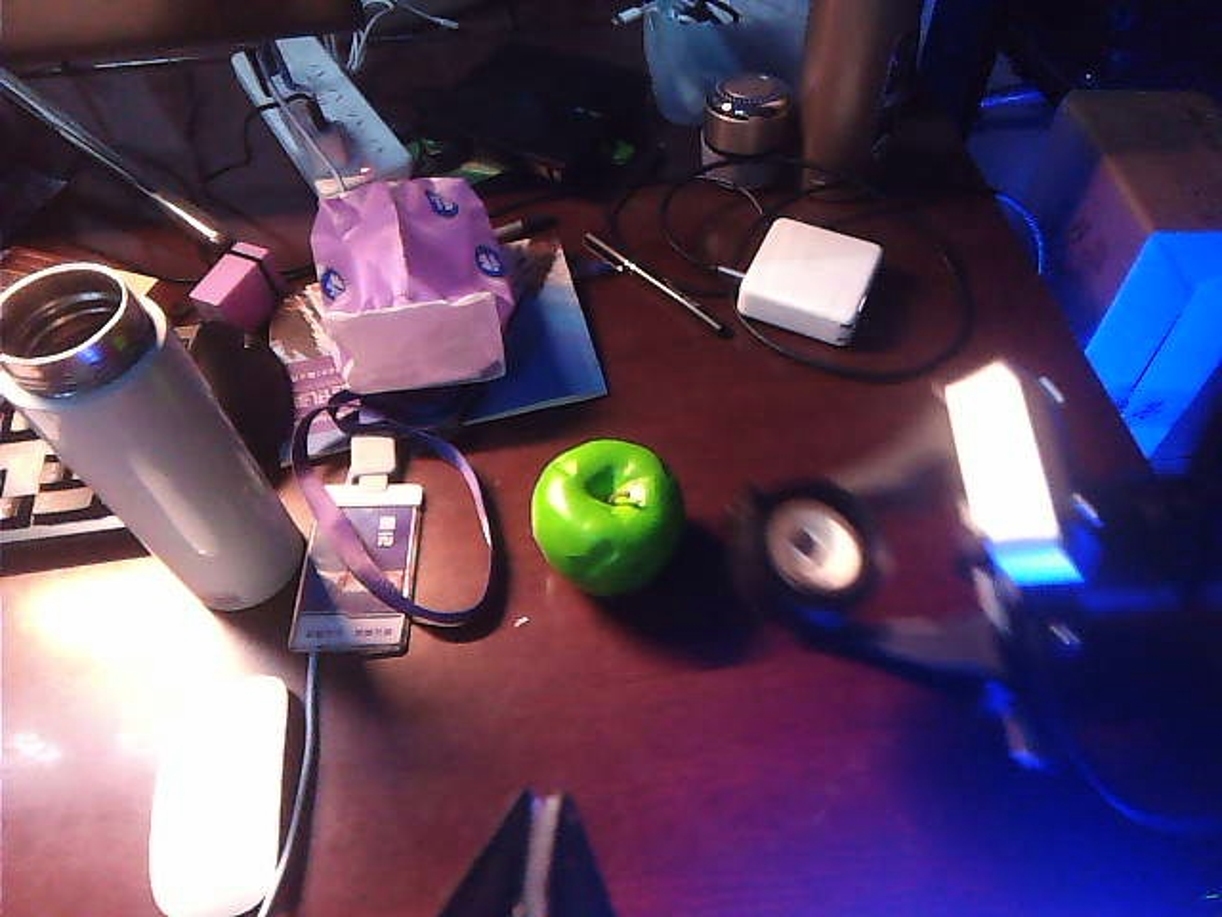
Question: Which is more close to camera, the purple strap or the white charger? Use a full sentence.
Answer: For the purple strap versus the white charger, closer to the camera is the purple strap.

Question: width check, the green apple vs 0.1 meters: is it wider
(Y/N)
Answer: N

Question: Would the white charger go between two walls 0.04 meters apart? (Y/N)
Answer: N

